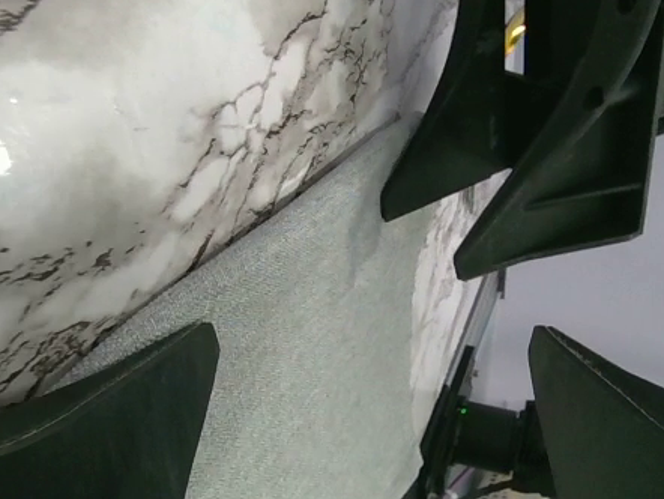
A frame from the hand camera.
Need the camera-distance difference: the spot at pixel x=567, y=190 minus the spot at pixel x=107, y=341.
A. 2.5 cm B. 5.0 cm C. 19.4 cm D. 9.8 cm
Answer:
D. 9.8 cm
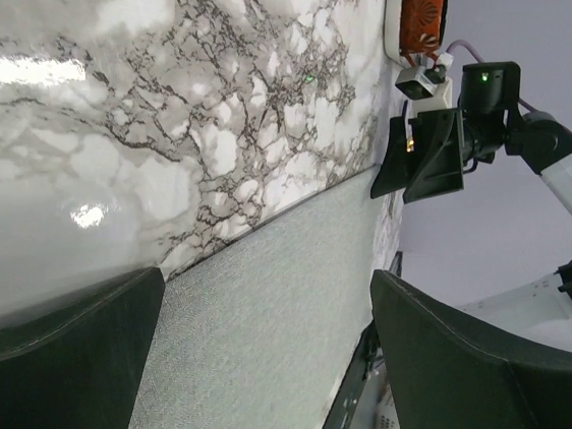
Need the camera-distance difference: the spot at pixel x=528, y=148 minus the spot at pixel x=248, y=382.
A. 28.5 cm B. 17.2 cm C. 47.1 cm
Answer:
A. 28.5 cm
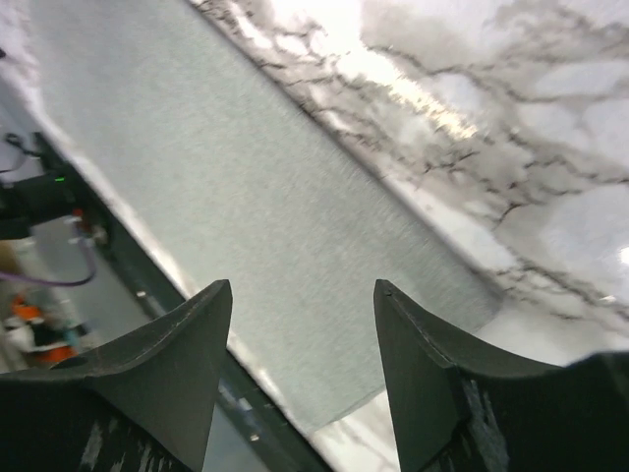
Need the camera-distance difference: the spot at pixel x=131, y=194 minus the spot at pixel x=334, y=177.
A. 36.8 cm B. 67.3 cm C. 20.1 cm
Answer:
C. 20.1 cm
